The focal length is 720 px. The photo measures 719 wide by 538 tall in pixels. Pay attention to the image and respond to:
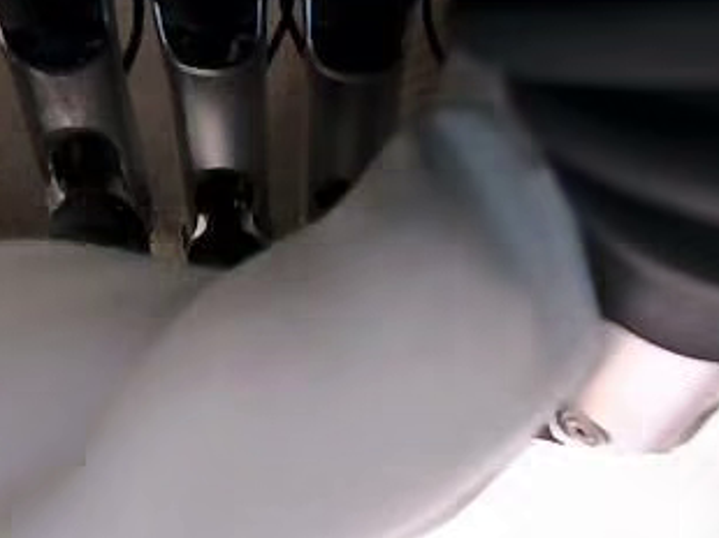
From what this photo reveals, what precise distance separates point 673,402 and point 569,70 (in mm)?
55

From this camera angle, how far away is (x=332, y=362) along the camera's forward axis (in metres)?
0.09

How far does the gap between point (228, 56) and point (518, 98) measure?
47mm

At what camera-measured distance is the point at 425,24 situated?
0.14 m

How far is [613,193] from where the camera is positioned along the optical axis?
3.07 inches

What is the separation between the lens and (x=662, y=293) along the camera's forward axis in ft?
0.28

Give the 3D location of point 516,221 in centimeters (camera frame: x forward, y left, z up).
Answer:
(9.2, -1.8, 0.5)

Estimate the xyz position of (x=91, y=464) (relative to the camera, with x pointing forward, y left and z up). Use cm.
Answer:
(8.4, 3.3, -2.4)

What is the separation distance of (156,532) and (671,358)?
67mm

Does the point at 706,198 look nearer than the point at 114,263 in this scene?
Yes

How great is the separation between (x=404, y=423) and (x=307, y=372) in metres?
0.01

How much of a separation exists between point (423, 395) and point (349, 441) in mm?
11

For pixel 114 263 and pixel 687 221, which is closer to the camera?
pixel 687 221

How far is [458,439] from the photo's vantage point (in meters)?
0.09

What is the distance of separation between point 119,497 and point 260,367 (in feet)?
0.08

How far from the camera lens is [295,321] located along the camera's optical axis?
0.09m

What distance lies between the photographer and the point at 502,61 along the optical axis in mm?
71

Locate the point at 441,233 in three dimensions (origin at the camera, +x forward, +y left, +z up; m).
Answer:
(0.093, -0.010, 0.004)

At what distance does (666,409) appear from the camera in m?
0.10

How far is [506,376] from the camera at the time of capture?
0.09 metres
